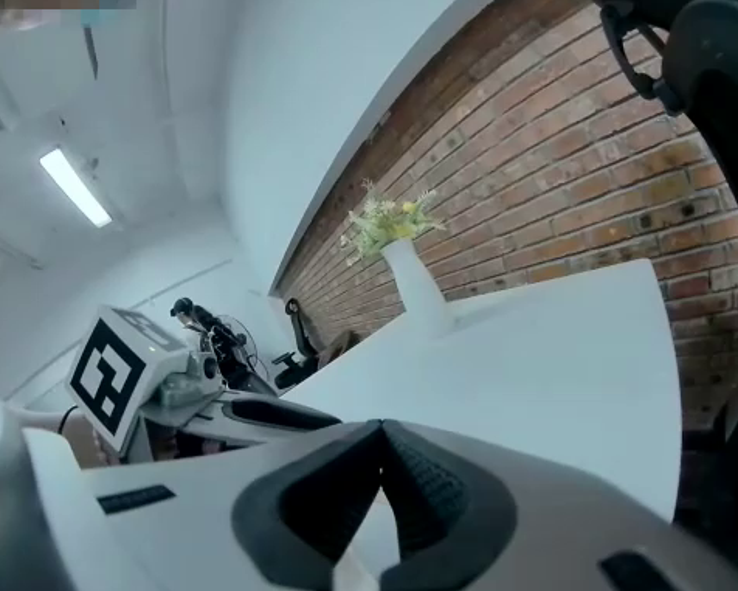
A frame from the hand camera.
**Question:** What's the distance to the spot at pixel column 185, row 391 from the camera position?
Options: 8 centimetres | 13 centimetres
**Answer:** 13 centimetres

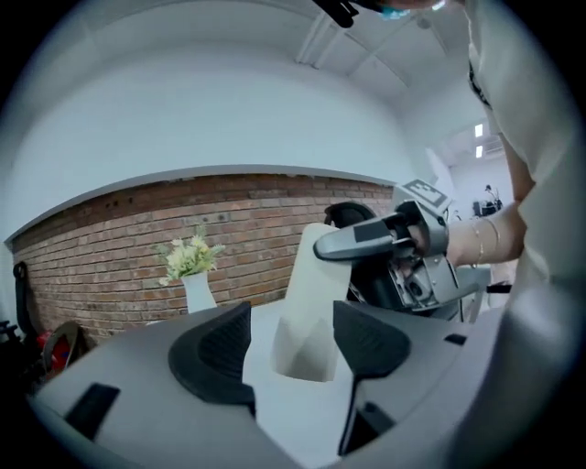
**Question:** What's the distance to the case at column 307, row 311 from the camera position?
Options: 7 centimetres | 13 centimetres | 3 centimetres | 27 centimetres
**Answer:** 13 centimetres

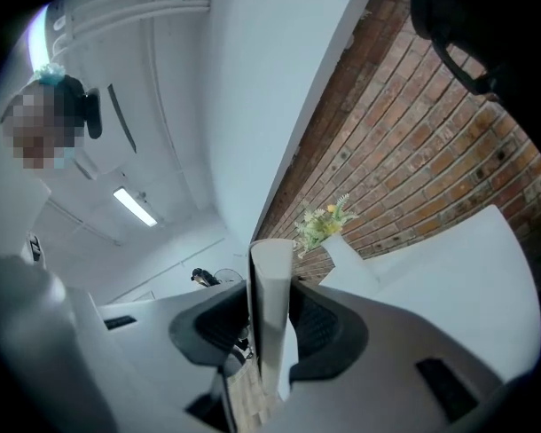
**Question:** What's the distance to the spot at pixel column 160, row 110 from the camera position?
Options: 165 centimetres | 110 centimetres
**Answer:** 110 centimetres

